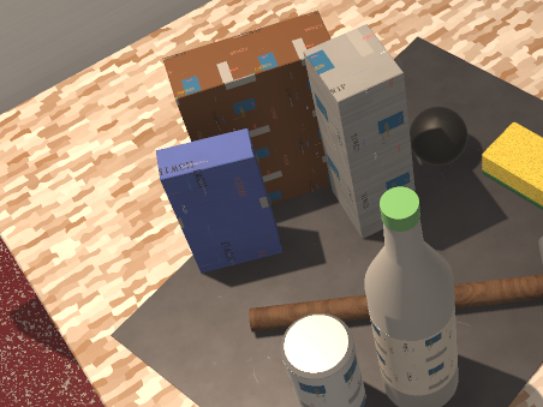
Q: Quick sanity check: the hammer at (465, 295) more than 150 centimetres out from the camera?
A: no
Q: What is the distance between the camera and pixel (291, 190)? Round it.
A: roughly 114 centimetres
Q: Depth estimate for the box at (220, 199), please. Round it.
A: roughly 102 centimetres
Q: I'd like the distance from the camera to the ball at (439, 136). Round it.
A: roughly 109 centimetres
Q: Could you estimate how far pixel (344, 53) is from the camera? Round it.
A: roughly 95 centimetres
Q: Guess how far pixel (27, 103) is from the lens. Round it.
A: roughly 131 centimetres
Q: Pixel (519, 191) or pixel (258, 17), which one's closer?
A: pixel (519, 191)
